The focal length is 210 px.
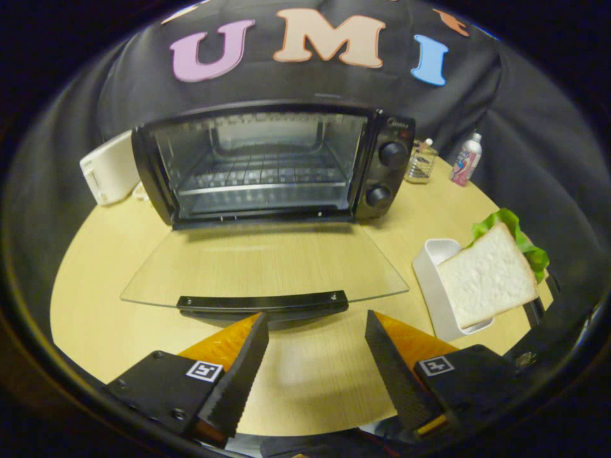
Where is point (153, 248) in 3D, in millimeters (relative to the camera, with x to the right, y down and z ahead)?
(-247, 33, 272)

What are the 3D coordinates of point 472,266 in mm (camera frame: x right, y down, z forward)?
(192, 48, 180)

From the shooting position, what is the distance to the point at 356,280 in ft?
0.831

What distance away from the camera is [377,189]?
0.901 ft

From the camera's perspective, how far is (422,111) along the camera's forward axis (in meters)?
0.573

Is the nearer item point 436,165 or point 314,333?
point 314,333

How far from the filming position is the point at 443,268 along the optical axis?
219 mm

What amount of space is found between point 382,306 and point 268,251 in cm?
17.0

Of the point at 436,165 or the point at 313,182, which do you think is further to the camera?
the point at 436,165

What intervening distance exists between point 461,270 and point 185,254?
369mm

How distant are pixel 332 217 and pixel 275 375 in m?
0.253

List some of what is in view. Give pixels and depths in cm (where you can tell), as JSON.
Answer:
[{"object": "white tray", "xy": [432, 275], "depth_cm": 21.8}, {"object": "light wood desk", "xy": [96, 299]}]

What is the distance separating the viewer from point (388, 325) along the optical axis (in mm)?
112

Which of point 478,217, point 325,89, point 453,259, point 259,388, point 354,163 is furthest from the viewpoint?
point 325,89

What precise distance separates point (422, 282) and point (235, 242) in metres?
0.269

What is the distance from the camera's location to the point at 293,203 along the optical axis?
1.023 ft

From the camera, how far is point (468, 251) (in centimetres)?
19.1

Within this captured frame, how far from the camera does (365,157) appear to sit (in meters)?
0.239
